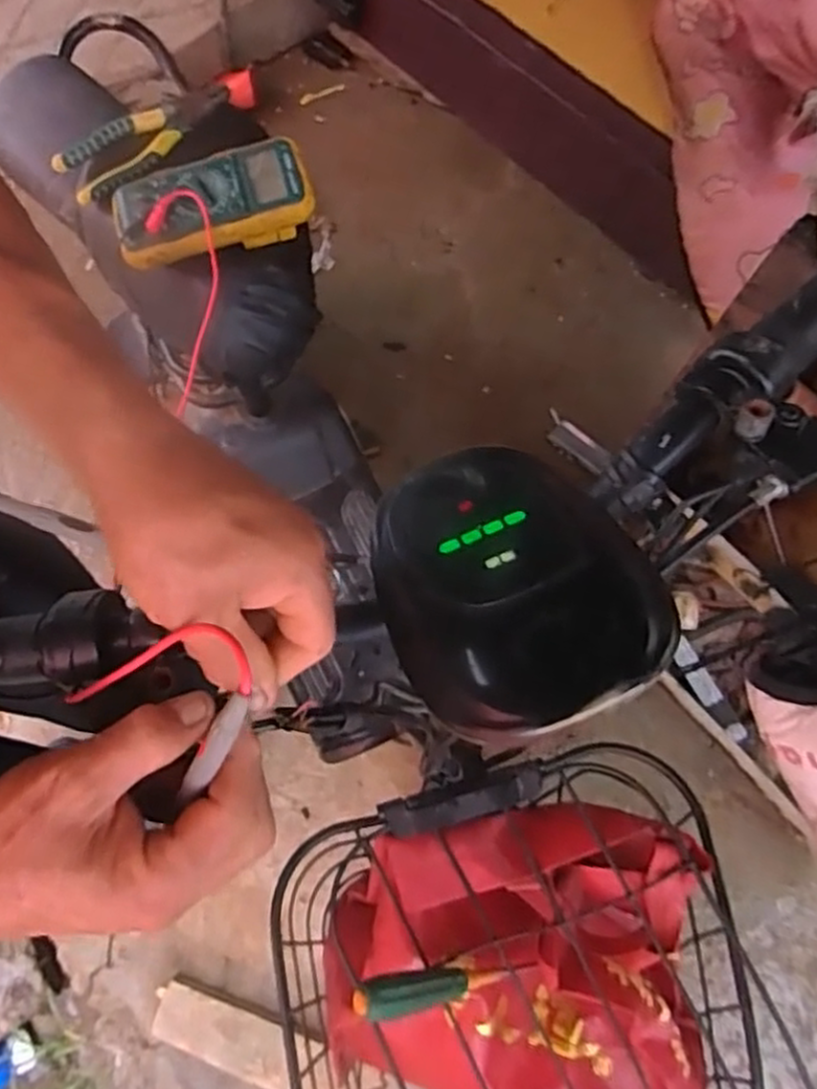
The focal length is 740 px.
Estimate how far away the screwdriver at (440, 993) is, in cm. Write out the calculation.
Edges: (352, 1005), (508, 974)
True span across the line of sight ≈ 10.7 cm
Apparent span = √((508 - 352)² + (1005 - 974)²) = 159 px
Distance from the camera = focal length · true span / apparent span = 740 · 10.7 / 159 = 49.8 cm
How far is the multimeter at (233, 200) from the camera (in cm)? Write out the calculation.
Edges: (114, 228), (310, 182)
True span across the line of sight ≈ 19.5 cm
Apparent span = √((310 - 114)² + (228 - 182)²) = 201 px
Distance from the camera = focal length · true span / apparent span = 740 · 19.5 / 201 = 71.8 cm
